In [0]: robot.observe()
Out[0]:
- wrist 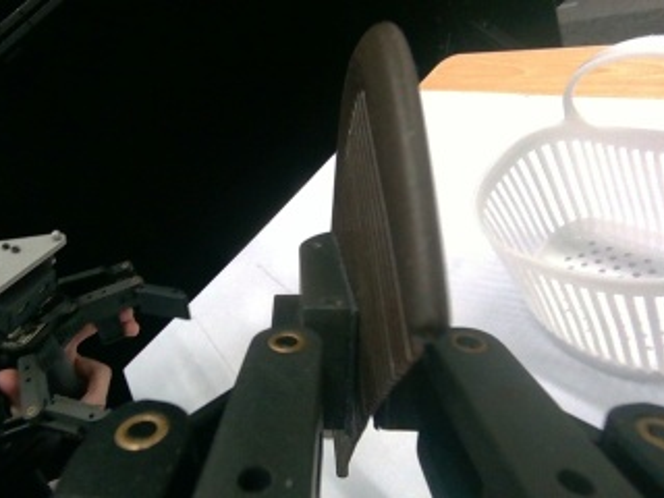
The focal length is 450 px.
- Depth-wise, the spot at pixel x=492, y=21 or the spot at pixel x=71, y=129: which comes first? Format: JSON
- {"estimate": "spot at pixel x=71, y=129"}
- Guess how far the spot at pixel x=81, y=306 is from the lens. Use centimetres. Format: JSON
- {"estimate_cm": 30.4}
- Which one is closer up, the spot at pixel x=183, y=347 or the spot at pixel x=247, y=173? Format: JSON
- {"estimate": "spot at pixel x=183, y=347"}
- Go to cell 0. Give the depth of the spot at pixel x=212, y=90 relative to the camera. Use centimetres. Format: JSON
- {"estimate_cm": 110.7}
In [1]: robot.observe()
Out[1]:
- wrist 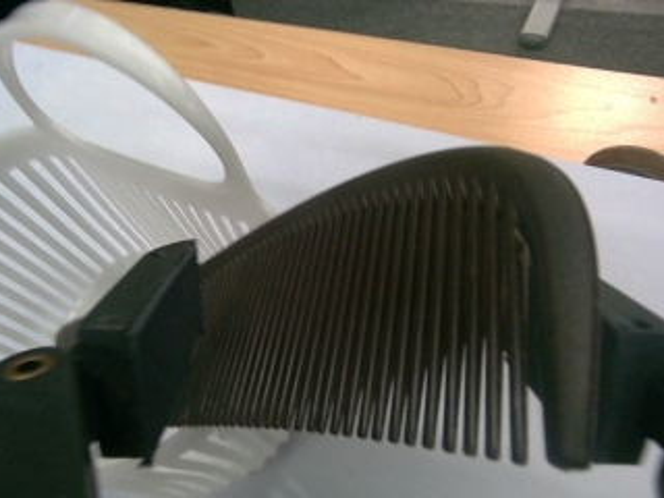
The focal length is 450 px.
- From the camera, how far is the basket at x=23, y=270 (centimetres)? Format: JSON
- {"estimate_cm": 18.3}
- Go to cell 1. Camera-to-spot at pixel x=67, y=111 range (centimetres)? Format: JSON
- {"estimate_cm": 31.5}
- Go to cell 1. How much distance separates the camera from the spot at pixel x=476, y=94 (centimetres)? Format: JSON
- {"estimate_cm": 29.1}
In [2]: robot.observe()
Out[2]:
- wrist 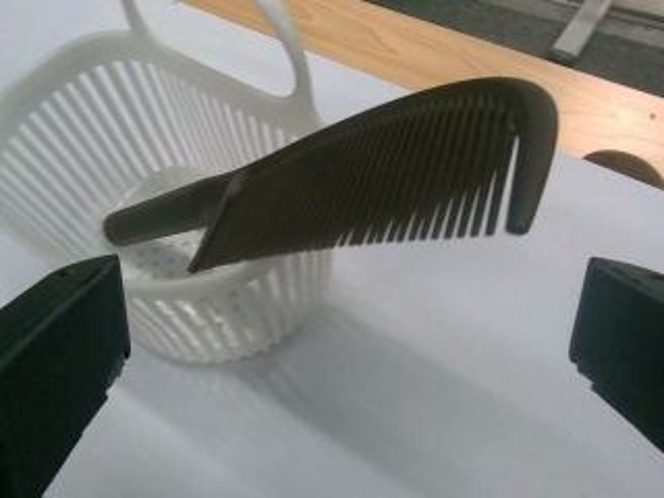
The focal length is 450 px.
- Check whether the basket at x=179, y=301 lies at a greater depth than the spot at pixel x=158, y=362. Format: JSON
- {"estimate": false}
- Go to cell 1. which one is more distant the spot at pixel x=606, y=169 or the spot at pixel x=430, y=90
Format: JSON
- {"estimate": "spot at pixel x=430, y=90"}
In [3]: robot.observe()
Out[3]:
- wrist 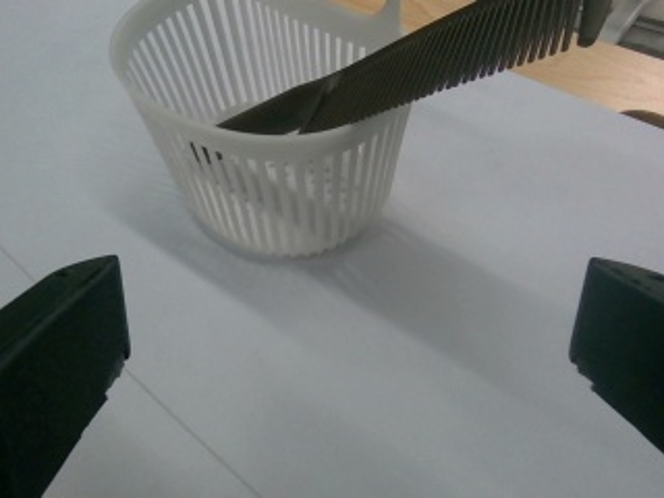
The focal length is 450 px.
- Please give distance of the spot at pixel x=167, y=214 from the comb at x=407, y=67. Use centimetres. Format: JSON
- {"estimate_cm": 16.6}
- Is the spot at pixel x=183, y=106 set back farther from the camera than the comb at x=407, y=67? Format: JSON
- {"estimate": true}
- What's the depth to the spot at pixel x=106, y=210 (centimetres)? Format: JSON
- {"estimate_cm": 26.3}
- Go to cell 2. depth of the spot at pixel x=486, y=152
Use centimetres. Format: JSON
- {"estimate_cm": 9.7}
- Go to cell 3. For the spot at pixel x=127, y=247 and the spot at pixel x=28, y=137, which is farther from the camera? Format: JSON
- {"estimate": "spot at pixel x=28, y=137"}
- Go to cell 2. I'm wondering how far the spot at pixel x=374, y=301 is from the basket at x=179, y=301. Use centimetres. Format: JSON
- {"estimate_cm": 11.0}
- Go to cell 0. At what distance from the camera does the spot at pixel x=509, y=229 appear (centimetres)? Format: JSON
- {"estimate_cm": 29.6}
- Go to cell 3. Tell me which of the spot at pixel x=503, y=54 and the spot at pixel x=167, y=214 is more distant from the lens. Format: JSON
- {"estimate": "spot at pixel x=167, y=214"}
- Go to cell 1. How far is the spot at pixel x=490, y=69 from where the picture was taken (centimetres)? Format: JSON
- {"estimate_cm": 30.2}
